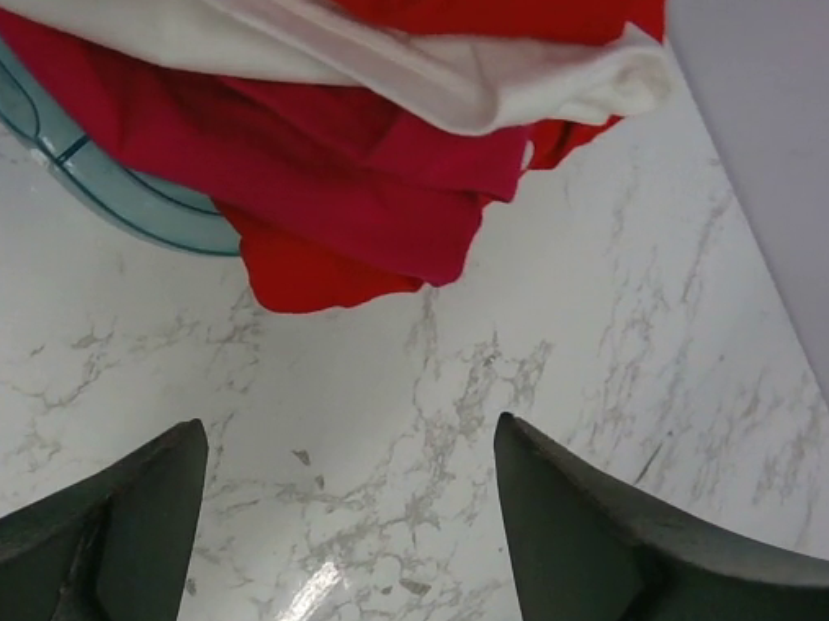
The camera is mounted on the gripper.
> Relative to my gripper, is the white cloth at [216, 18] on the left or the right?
left
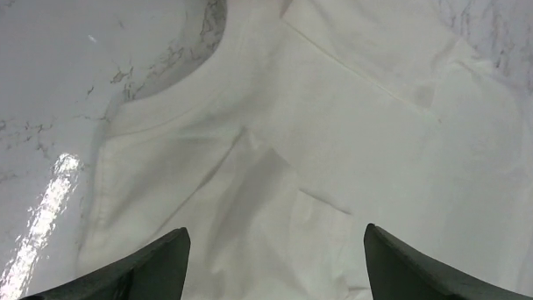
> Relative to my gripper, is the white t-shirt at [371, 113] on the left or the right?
right
